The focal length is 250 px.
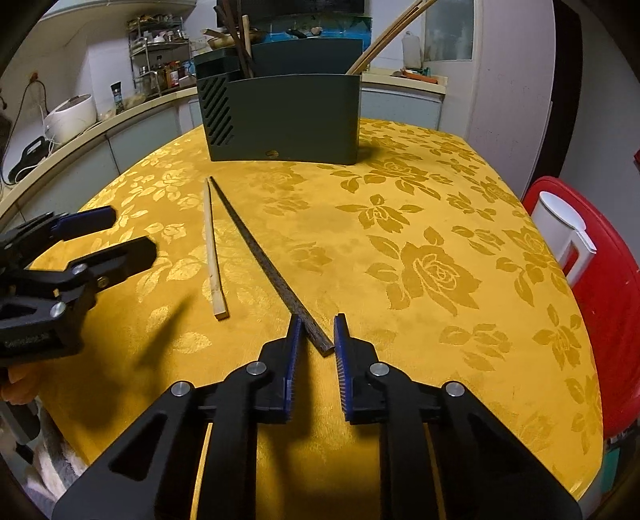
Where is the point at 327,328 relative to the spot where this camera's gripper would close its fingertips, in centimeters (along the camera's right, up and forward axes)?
(0.4, 0.1, 0.3)

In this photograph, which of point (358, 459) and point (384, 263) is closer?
point (358, 459)

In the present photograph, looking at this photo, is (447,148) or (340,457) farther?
(447,148)

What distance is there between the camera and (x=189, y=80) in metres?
0.97

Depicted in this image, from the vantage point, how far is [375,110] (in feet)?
2.69

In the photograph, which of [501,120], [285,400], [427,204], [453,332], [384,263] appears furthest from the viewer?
[501,120]

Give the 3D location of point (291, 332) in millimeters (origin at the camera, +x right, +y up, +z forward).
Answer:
(-12, -31, 105)

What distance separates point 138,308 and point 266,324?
0.318ft

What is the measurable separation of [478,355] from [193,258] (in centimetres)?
20.4

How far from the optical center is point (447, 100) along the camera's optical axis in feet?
2.23

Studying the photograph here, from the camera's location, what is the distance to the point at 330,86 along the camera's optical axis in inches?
8.51

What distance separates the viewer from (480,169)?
30.7cm

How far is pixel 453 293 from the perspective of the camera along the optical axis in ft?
0.48

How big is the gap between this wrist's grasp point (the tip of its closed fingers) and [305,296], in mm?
26

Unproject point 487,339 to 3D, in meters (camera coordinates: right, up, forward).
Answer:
(0.104, -0.047, 0.120)

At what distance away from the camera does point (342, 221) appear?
0.20 m

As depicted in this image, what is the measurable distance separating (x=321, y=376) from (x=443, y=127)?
99.5 cm

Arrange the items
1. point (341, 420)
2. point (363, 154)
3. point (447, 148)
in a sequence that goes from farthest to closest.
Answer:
point (447, 148) > point (363, 154) > point (341, 420)

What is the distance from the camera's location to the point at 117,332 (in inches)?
4.77

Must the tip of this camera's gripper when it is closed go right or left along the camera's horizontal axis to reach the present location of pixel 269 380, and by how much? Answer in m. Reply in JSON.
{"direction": "left", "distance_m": 0.017}

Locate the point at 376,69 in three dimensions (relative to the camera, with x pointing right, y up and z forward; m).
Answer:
(0.341, 1.117, 1.069)

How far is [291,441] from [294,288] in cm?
9.0

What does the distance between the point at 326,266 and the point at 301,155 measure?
18.5cm

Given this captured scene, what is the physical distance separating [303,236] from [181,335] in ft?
0.37

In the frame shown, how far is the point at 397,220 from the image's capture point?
7.96 inches

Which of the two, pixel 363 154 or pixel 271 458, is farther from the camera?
pixel 363 154

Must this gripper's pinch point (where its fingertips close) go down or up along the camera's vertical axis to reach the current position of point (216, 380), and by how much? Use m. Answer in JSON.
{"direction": "down", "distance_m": 0.024}
